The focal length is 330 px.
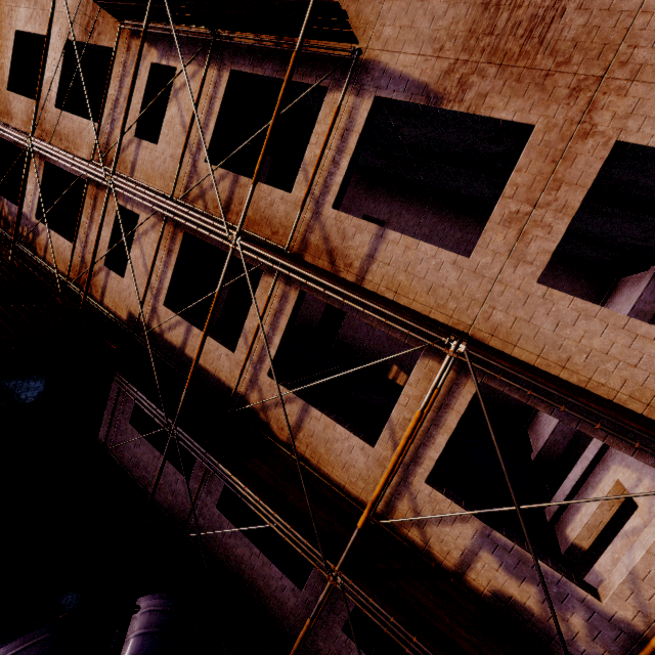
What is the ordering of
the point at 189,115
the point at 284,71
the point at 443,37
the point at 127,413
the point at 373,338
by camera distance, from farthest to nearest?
the point at 373,338
the point at 127,413
the point at 189,115
the point at 284,71
the point at 443,37

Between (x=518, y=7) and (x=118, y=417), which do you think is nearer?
(x=518, y=7)

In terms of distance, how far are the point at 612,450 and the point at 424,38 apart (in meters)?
9.63

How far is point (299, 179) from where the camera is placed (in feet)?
23.3

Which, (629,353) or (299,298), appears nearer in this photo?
(629,353)

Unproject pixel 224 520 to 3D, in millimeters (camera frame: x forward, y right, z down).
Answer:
(8461, -2657, 4984)

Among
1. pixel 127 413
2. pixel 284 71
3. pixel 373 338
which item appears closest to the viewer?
pixel 284 71

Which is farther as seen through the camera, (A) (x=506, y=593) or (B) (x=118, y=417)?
(B) (x=118, y=417)

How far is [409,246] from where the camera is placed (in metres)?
6.07

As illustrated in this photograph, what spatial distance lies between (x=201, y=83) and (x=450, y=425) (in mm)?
9549

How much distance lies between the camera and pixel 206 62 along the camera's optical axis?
7.86m

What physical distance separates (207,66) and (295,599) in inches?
501

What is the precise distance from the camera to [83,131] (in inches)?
423

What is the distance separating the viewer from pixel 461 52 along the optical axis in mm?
5566

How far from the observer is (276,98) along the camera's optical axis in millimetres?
9781

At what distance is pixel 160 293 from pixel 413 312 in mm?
7438

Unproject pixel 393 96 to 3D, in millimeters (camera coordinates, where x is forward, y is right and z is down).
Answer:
(6113, 1232, -4308)

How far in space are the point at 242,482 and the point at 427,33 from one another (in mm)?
8642

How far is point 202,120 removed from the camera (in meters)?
8.34

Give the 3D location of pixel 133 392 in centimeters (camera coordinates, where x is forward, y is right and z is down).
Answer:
(718, -425, 142)

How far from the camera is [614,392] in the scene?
4797mm

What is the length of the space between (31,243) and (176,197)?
8.23 meters

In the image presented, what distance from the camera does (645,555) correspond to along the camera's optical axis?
15.4 ft
